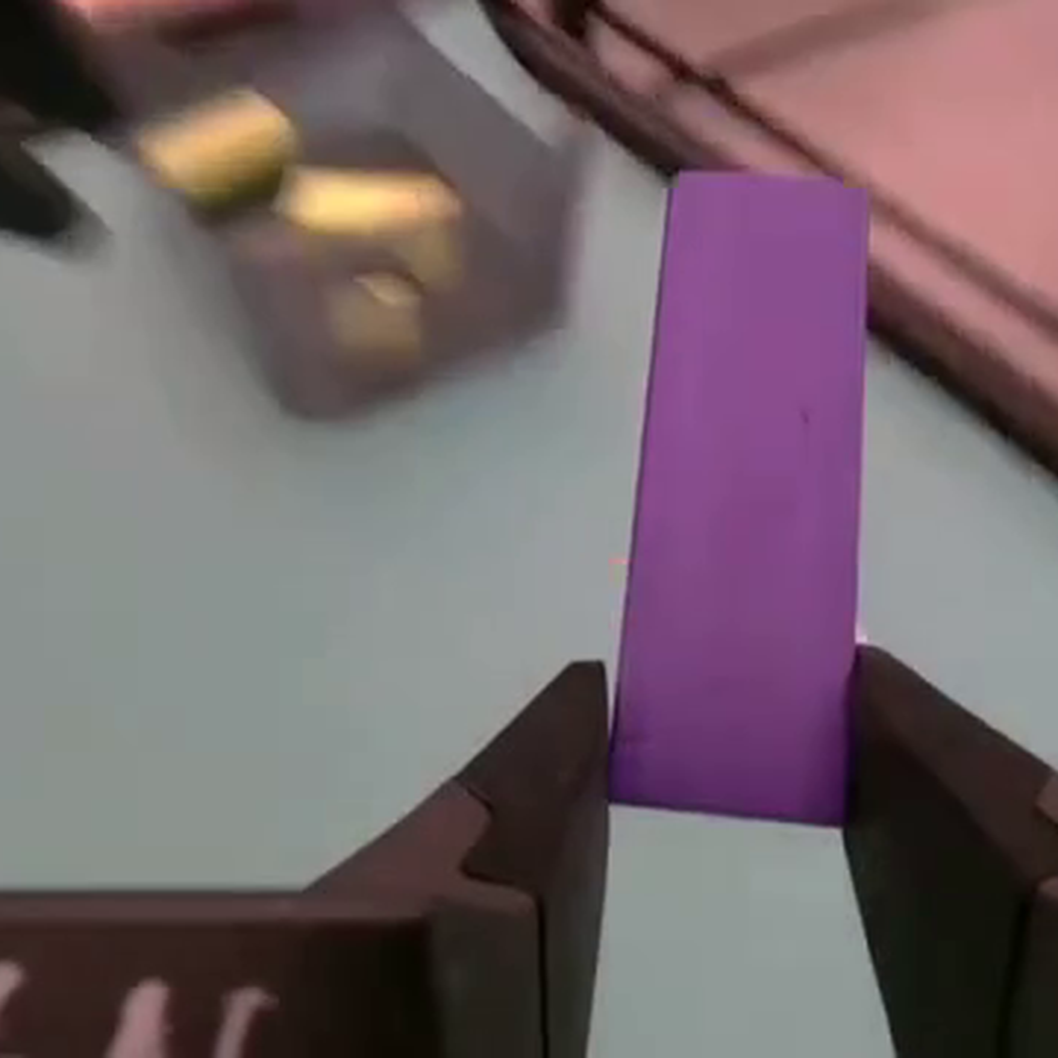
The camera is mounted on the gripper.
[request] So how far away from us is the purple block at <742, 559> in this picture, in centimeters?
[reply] 10.3 cm.
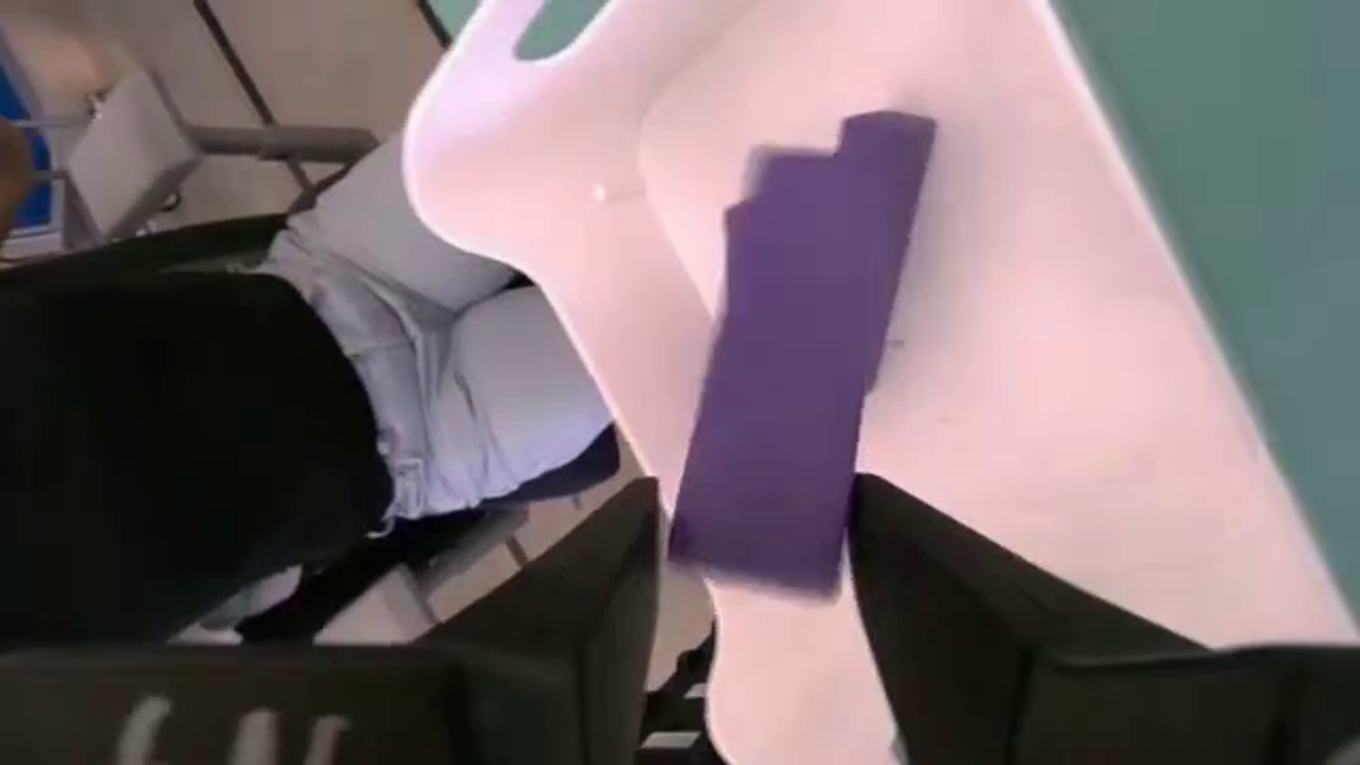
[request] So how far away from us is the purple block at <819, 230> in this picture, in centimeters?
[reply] 11.5 cm.
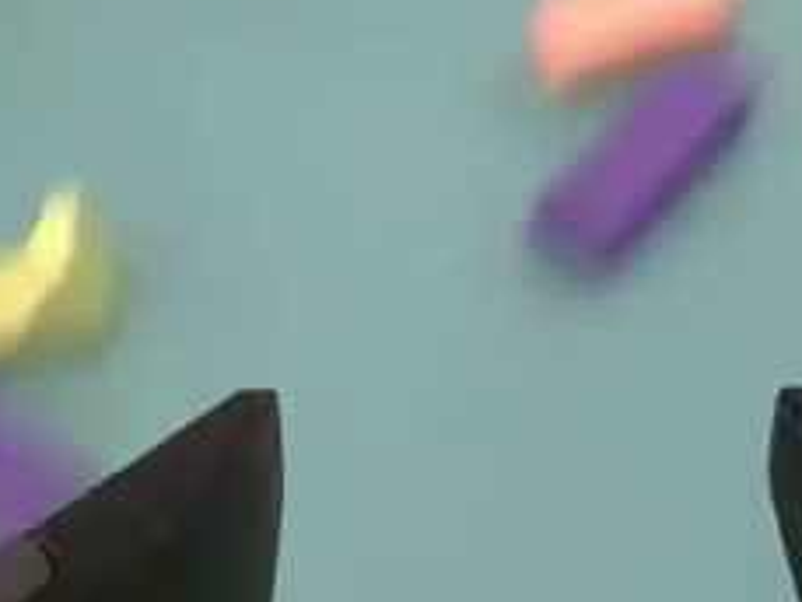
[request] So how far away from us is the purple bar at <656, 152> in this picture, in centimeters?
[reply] 31.2 cm.
